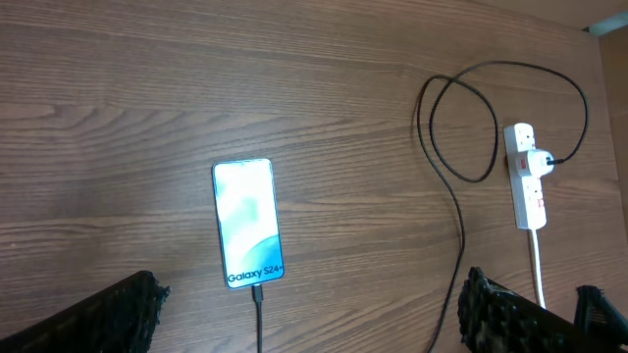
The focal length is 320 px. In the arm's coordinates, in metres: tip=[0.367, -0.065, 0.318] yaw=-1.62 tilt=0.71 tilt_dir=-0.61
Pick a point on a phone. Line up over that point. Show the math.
Phone: pixel (242, 176)
Going straight down, the gripper lands at: (203, 234)
Offset right in the picture: about 0.044 m
Offset up in the picture: about 0.072 m
Picture right, in the arm's axes = (cos(yaw), sin(yaw)) = (cos(-1.62), sin(-1.62)) = (-0.049, -0.999)
Picture up, in the arm's axes = (-sin(yaw), cos(yaw)) = (0.999, -0.049)
Move = offset right * picture right + offset up * picture up = 0.044 * (-0.049, -0.999) + 0.072 * (0.999, -0.049) = (0.070, -0.047) m
Goal = tip + move = (0.367, -0.065) + (0.070, -0.047) = (0.437, -0.112) m
Length of the move = sqrt(0.070^2 + (-0.047)^2) = 0.084 m
Lined up to begin with (within 0.02 m)? 0.084 >= 0.02, so no
